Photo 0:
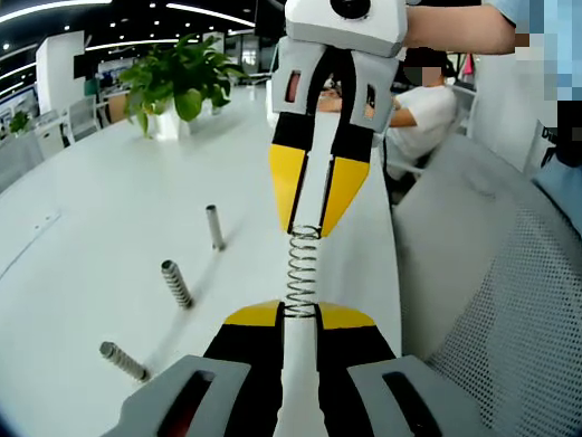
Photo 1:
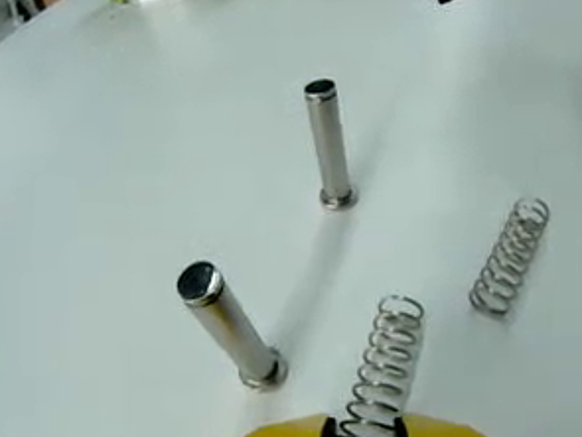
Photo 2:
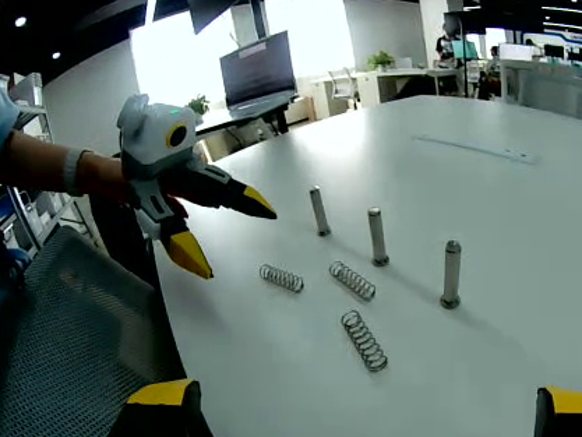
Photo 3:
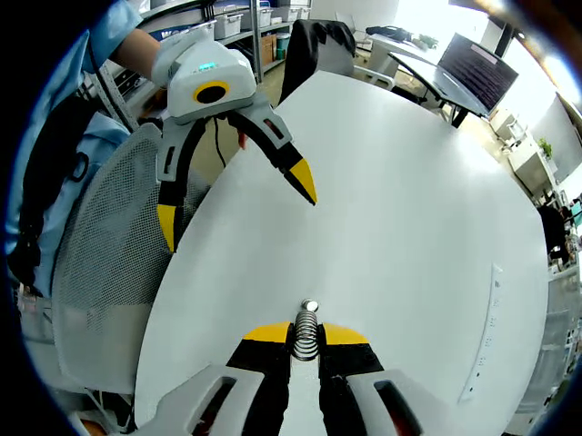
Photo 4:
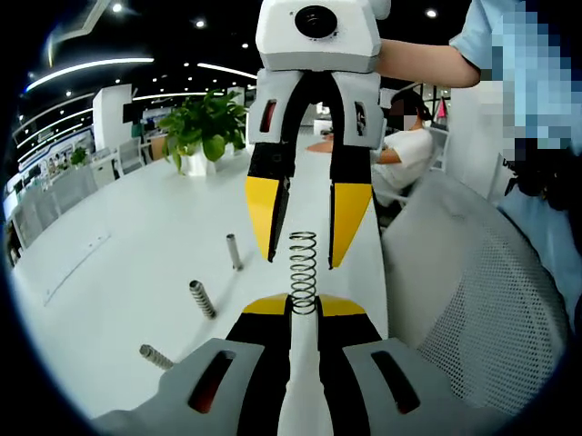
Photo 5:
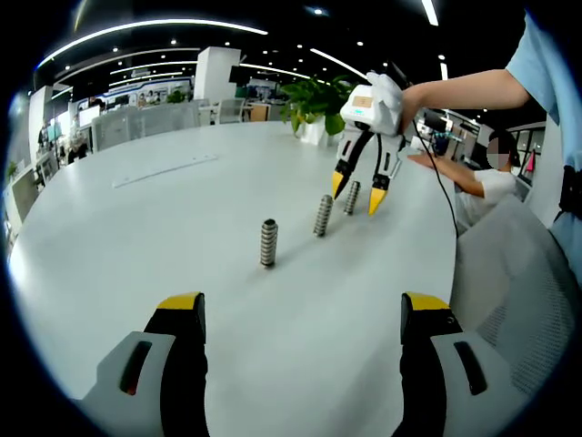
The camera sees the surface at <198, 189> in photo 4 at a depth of 0.524 m.
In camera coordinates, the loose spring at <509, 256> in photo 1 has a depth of 0.141 m.
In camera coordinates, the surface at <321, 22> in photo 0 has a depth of 0.106 m.
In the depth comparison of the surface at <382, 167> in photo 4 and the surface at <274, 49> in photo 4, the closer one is the surface at <274, 49> in photo 4.
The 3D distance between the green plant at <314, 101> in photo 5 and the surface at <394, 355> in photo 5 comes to 0.702 m.
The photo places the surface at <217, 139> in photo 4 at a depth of 0.534 m.
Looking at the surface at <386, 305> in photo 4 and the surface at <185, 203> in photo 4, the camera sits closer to the surface at <386, 305> in photo 4.
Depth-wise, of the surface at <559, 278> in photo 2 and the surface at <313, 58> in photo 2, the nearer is the surface at <559, 278> in photo 2.
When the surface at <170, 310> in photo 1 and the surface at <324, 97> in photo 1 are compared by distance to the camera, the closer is the surface at <324, 97> in photo 1.
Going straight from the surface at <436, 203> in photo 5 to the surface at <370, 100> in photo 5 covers 0.416 m.
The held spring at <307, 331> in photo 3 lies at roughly 0.097 m from the camera.
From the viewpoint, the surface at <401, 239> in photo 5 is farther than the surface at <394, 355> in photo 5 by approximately 0.157 m.
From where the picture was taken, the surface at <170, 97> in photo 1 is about 0.292 m away.
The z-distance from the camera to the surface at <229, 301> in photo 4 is 0.213 m.
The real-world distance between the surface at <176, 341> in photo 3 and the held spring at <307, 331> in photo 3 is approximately 0.225 m.
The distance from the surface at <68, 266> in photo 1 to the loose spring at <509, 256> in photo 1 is 0.208 m.
